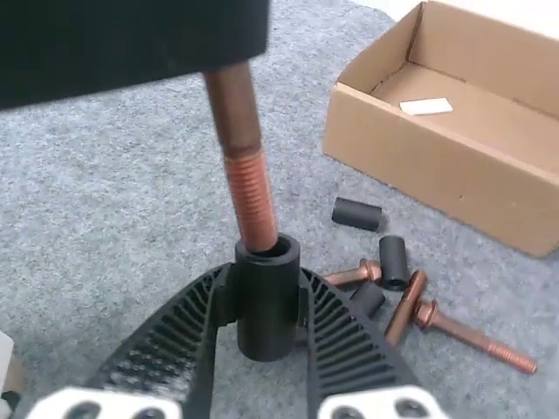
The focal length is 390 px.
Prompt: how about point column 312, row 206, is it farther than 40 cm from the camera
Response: No.

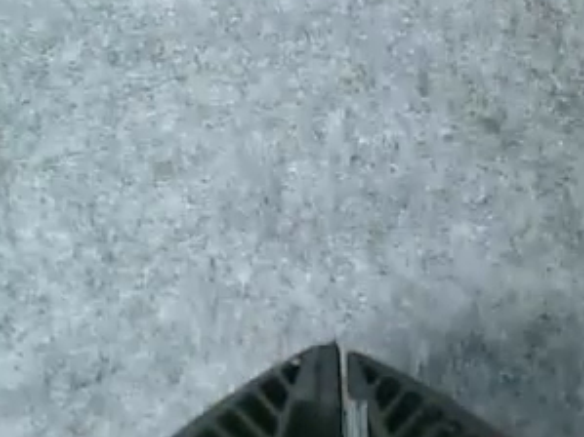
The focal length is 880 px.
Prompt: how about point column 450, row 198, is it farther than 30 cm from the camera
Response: No.

